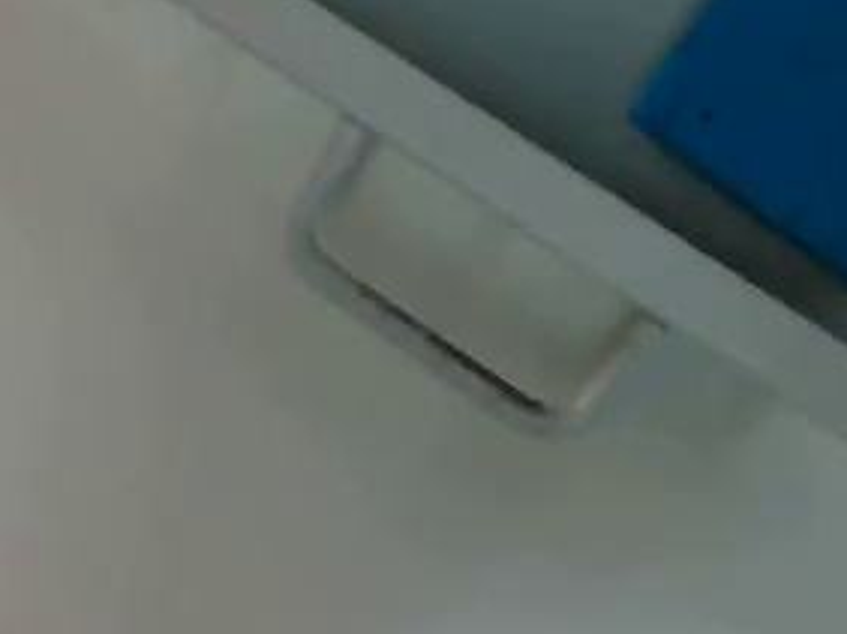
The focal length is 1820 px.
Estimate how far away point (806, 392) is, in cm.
28.0
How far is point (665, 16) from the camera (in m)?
0.346
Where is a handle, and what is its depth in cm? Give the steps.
Location: (461, 289)
Endpoints: (309, 186), (611, 389)
Span in the image = √((611 − 309)² + (389 − 186)²) = 364 px
Real span ≈ 7.0 cm
Distance from the camera = focal length × real span / span in the image = 1820 × 7.0 / 364 = 35.0 cm
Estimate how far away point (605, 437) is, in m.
0.341
